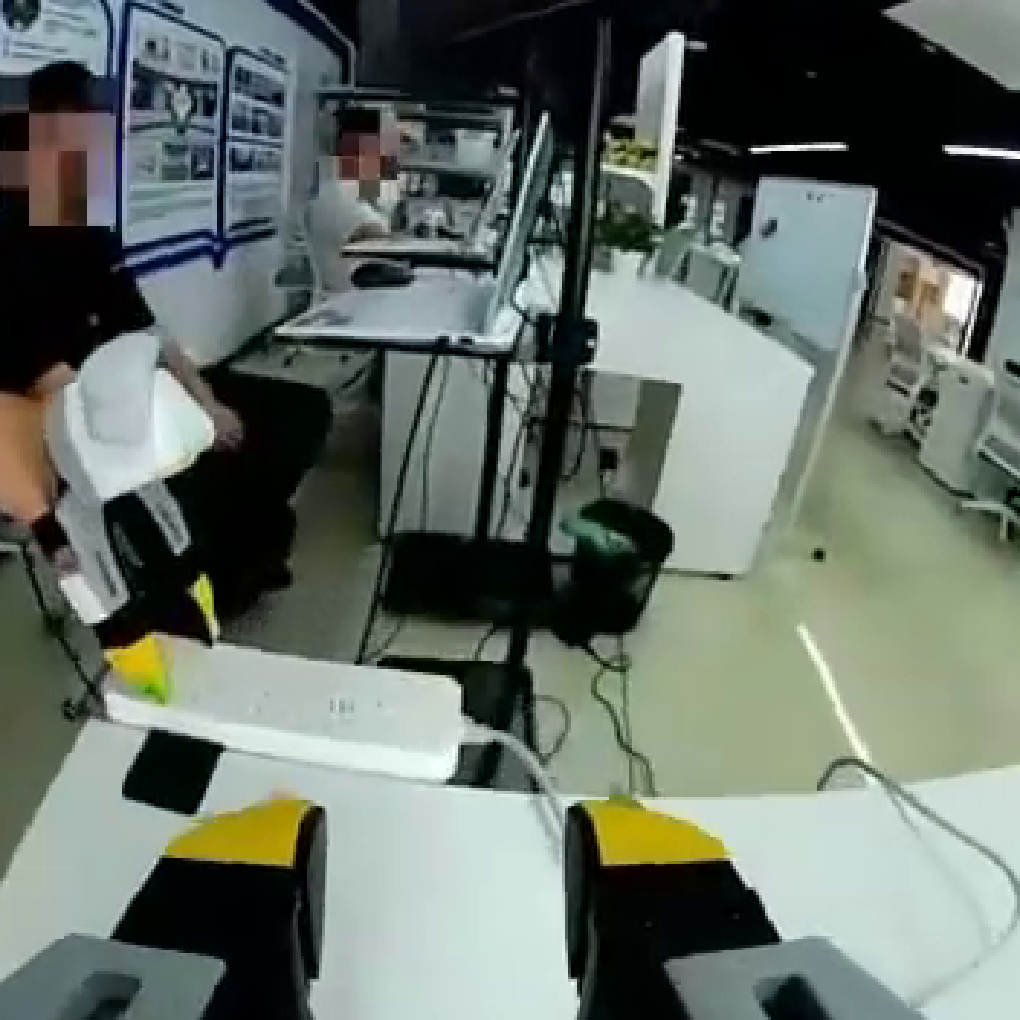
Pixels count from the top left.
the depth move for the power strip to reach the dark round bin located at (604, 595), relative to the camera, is farther
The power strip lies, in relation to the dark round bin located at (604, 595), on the left side of it in the image.
